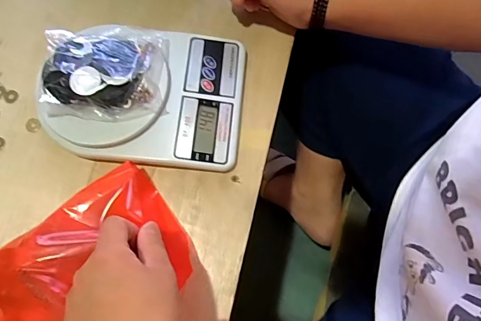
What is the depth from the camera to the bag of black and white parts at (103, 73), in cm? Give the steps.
Edge pixels: (41, 73), (167, 73)
Real size parallel to the image plane ≈ 12.8 cm
Size in the image = 167 - 41 = 126 px
Focal length ≈ 400 px
Distance from the camera = focal length × real size / size in the image = 400 × 12.8 / 126 = 40.6 cm
